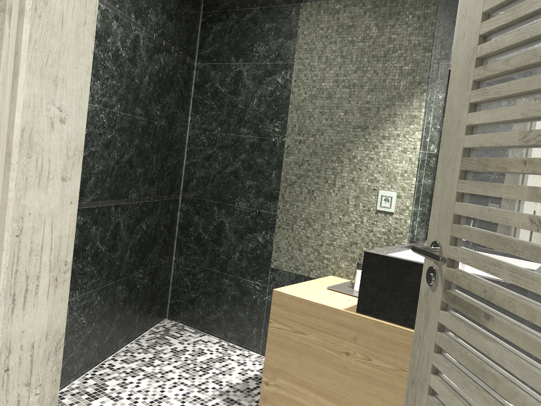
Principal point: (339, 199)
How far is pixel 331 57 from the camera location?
3.21 meters

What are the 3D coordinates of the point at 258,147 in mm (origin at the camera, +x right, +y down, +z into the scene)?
(-623, -395, 3524)

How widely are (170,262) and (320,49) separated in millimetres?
2156

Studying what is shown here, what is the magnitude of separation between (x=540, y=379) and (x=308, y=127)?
2.57m

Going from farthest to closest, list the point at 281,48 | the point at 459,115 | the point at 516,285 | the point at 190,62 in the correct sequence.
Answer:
the point at 190,62 → the point at 281,48 → the point at 459,115 → the point at 516,285

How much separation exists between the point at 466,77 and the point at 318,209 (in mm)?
1968

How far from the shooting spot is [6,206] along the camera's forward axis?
0.65 meters

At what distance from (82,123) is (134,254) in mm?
2737

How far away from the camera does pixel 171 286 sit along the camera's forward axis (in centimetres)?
397

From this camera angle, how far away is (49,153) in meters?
0.70

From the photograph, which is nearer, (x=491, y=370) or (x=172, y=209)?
(x=491, y=370)

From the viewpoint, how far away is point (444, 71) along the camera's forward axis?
281cm

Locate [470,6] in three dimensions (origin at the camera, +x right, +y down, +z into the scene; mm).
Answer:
(400, -589, 1410)

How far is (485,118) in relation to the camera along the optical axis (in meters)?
1.27

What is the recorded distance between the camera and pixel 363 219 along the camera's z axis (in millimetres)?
3057

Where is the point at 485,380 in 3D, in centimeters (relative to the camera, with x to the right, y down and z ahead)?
(36, 45, 114)

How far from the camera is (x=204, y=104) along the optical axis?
3818 mm

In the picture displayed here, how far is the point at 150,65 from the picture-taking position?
3144 mm

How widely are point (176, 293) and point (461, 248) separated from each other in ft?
10.5

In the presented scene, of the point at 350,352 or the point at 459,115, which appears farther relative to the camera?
the point at 350,352

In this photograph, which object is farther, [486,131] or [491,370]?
[486,131]

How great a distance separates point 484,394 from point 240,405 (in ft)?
6.47

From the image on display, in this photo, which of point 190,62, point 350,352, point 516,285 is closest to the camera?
point 516,285
